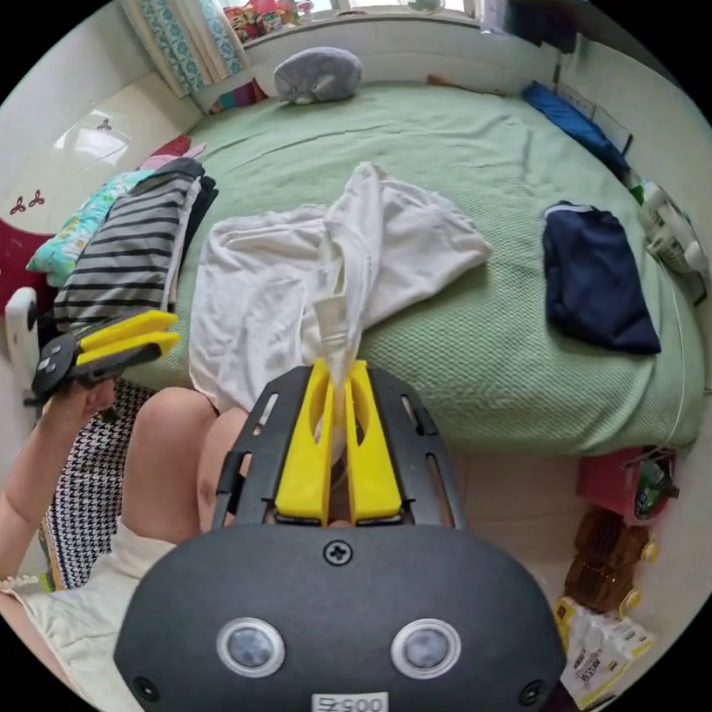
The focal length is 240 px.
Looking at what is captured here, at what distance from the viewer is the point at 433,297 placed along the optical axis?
29.5 cm

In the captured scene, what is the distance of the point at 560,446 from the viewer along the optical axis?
0.837ft

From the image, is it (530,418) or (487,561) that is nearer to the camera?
(487,561)

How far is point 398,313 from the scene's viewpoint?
29.6 centimetres

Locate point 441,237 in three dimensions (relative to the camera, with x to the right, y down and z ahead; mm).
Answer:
(113, -157, 291)

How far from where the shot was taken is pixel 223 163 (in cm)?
55.7

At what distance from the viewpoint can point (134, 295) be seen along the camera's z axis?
0.322 metres

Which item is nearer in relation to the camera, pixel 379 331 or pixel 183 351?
pixel 379 331

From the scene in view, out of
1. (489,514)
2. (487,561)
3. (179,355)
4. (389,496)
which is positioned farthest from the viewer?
(489,514)

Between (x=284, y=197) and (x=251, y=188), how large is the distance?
11.9 centimetres

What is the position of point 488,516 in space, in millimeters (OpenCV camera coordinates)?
(399, 468, 563)

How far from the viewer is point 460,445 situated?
283 millimetres

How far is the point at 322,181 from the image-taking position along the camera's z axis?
423mm

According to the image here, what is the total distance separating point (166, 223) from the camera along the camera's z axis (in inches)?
13.11

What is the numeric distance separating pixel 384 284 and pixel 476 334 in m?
0.129

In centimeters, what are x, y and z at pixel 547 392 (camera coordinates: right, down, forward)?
(24.2, 4.2, 24.9)

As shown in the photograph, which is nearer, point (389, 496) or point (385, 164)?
point (389, 496)

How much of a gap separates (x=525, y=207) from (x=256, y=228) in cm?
49.2

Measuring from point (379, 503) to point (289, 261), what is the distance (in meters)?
0.366

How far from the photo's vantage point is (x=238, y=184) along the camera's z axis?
47.5 centimetres

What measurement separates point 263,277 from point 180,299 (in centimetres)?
20.2

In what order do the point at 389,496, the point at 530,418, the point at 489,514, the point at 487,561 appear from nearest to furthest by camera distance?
the point at 487,561 < the point at 389,496 < the point at 530,418 < the point at 489,514

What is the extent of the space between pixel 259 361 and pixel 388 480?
0.273 meters
